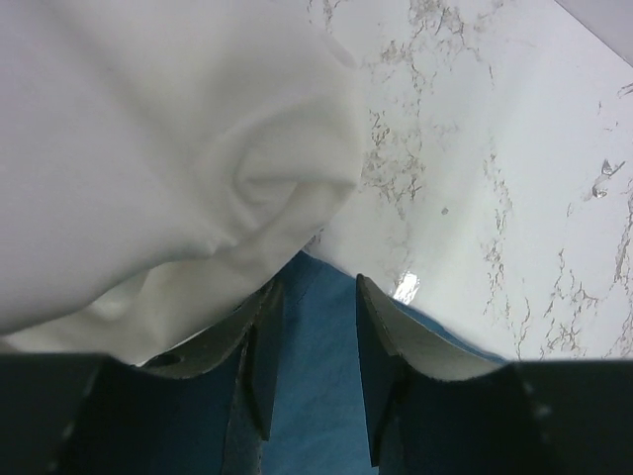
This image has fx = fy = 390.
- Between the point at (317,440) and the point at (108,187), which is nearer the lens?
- The point at (108,187)
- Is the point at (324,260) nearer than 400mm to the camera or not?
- Yes
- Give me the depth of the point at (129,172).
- ~72mm
